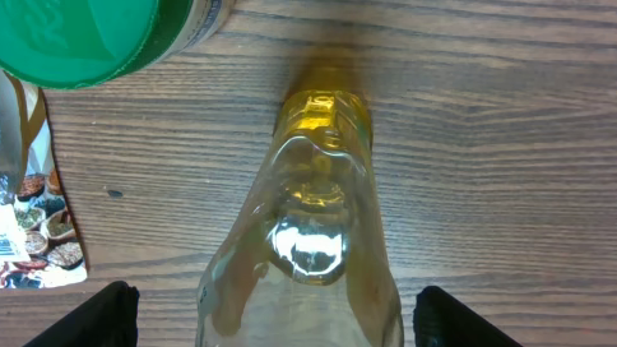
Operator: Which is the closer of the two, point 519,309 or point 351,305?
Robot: Point 351,305.
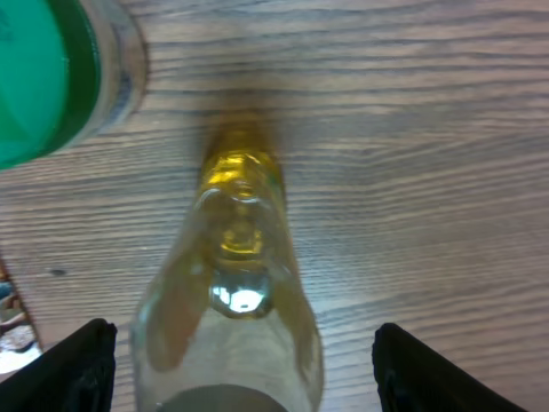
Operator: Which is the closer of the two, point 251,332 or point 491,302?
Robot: Point 251,332.
